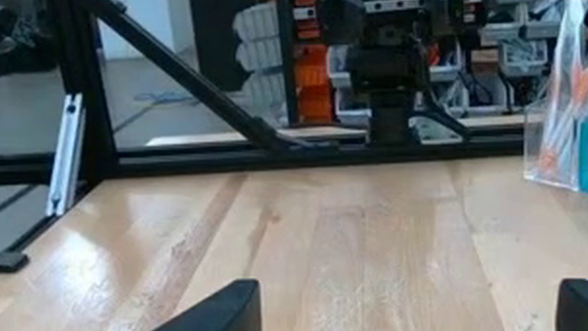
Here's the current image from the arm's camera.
- the spot at (361, 90)-to-spot at (261, 67) depth gap (feet): 6.6
- front-most of the spot at (563, 63), the spot at (312, 84): spot at (563, 63)
- sensor-to-spot at (499, 82) distance (feet): 7.4
- depth at the spot at (275, 102) (feet): 9.2
- camera depth of the spot at (275, 203) (feet): 2.1
- distance from the spot at (499, 82) to the spot at (312, 84) (feet): 2.6
- est. distance the spot at (261, 67) to the spot at (275, 102) (feet): 0.5
